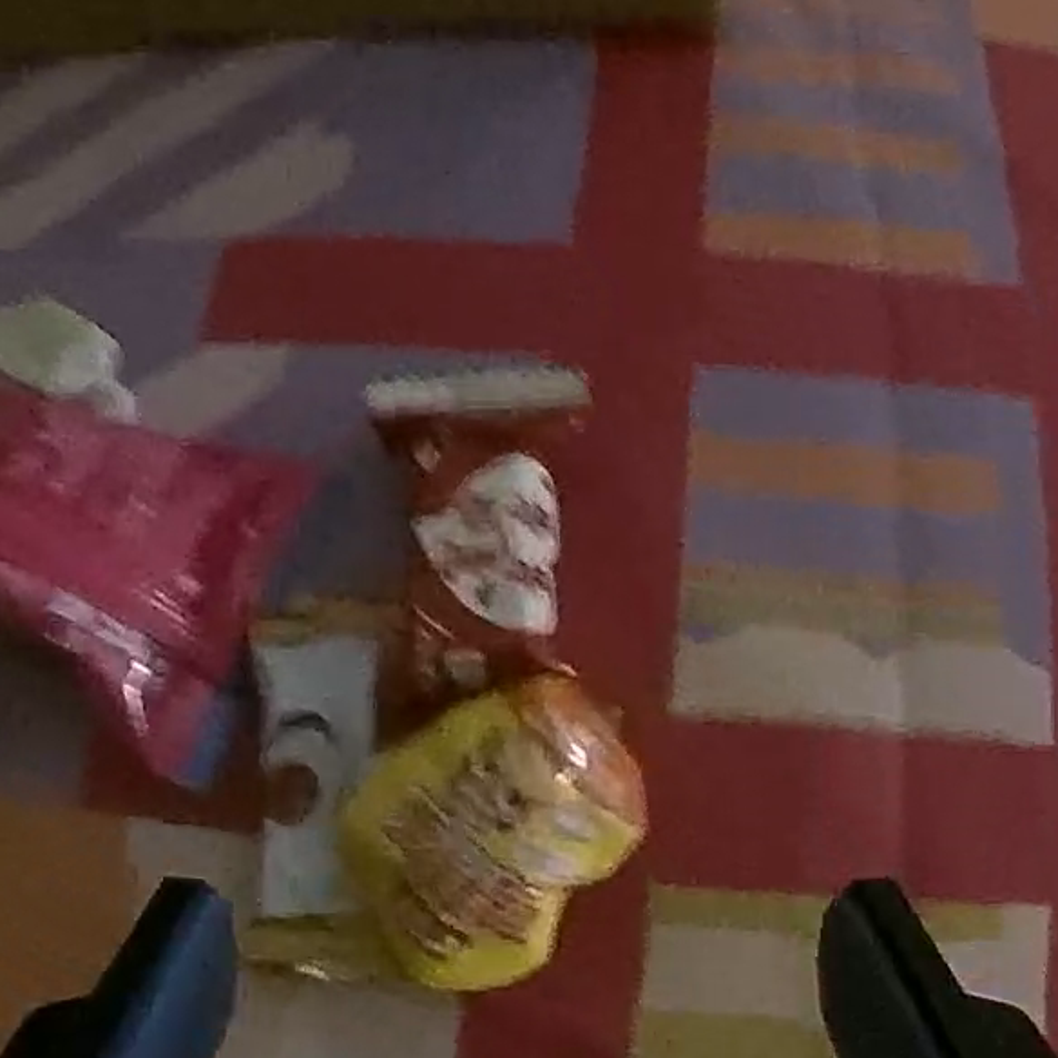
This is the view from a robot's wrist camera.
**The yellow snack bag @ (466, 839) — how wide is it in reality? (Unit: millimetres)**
42 mm

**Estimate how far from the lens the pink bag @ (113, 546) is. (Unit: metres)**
0.162 m

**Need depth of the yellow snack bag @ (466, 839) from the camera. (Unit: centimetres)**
14.6 cm

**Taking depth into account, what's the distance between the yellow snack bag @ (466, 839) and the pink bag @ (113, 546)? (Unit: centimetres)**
7.0 cm

